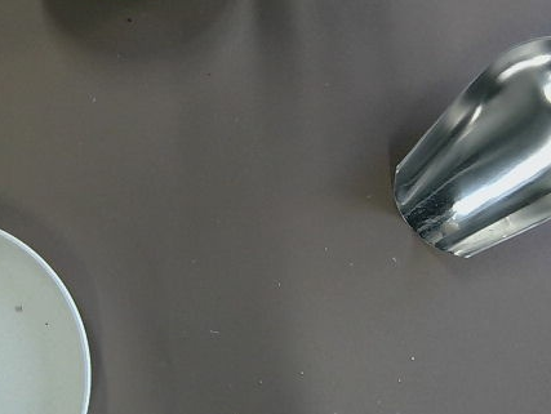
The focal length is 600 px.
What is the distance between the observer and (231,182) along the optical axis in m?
0.389

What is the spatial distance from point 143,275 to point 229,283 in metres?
0.056

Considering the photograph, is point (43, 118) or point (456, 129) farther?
point (43, 118)

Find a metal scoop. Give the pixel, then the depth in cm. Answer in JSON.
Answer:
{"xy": [523, 151], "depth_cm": 34.9}

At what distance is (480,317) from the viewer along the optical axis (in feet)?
1.211

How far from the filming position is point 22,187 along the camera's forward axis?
0.403 metres

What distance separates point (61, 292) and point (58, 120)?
0.113 metres

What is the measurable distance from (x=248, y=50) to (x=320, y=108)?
2.42 inches

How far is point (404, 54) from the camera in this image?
1.249 feet

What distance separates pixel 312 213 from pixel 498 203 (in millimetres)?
114

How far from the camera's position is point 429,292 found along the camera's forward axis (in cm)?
37.3

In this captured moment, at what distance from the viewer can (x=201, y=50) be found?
1.293ft

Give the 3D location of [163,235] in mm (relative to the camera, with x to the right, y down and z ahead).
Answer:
(-73, 18, 392)

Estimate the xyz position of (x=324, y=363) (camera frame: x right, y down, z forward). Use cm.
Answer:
(3.1, 9.9, 37.8)

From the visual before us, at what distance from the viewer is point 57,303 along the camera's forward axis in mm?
388

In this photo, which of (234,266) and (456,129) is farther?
(234,266)

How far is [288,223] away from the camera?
1.260 ft
